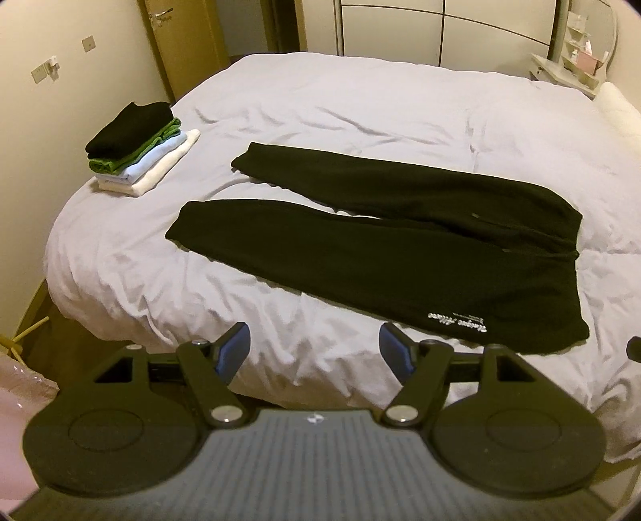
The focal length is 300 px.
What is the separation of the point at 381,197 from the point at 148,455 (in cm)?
60.0

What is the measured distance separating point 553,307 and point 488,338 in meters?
0.142

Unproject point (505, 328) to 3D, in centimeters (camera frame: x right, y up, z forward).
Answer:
(29.7, -11.9, 37.2)

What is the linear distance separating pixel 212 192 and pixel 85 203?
436 mm

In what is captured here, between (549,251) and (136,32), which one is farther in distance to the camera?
(136,32)

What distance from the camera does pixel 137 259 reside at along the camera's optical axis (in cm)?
53.3

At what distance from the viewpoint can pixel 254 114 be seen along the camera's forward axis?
2.722 ft

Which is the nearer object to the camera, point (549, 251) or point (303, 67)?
point (549, 251)

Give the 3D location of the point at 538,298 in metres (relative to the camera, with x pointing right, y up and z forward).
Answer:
(0.376, -0.079, 0.381)

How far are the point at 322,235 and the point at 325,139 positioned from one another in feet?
1.135

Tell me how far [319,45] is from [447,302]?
7.076 ft

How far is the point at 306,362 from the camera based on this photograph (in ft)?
1.353

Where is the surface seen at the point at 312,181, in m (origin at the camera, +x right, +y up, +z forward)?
(0.001, 0.153, 0.640)

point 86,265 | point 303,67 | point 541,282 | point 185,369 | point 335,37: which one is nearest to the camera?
point 185,369

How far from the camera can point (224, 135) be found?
2.602ft

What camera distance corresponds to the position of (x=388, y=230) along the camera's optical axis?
52.0 centimetres

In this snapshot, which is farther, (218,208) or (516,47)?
(516,47)

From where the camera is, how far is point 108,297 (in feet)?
1.636

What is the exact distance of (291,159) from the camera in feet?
2.265

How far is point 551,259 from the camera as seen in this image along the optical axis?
416 mm

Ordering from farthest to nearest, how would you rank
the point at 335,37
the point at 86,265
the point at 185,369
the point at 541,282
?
the point at 335,37, the point at 86,265, the point at 541,282, the point at 185,369

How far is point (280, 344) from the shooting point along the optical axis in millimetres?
424

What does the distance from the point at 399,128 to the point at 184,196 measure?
592mm
